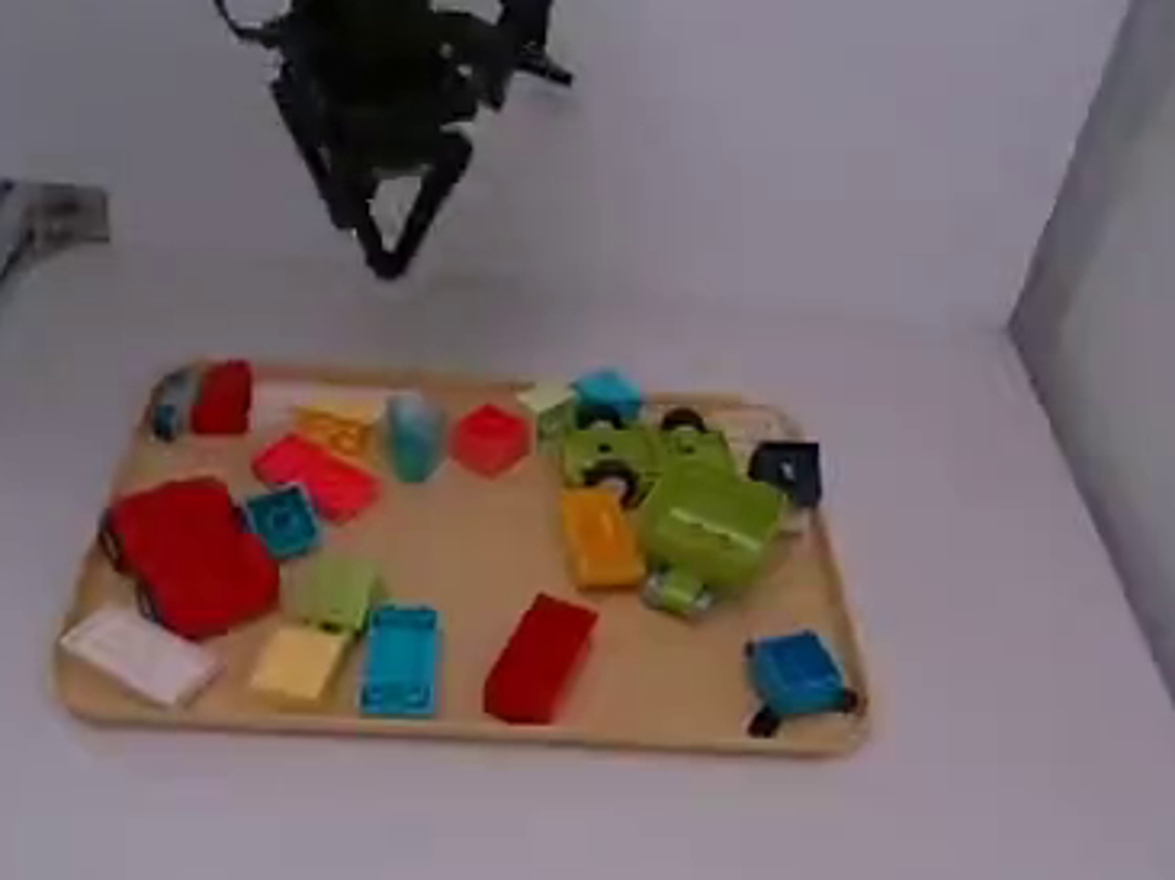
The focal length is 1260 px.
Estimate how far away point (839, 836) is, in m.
0.554
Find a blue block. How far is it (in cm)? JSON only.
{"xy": [399, 685], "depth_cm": 56.0}
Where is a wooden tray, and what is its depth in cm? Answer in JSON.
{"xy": [463, 541], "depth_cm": 66.0}
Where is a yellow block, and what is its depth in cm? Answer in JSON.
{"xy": [300, 660], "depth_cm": 56.5}
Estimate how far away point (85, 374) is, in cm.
73.0
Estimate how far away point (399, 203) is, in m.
0.641
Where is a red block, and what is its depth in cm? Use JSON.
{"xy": [528, 682], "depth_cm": 56.6}
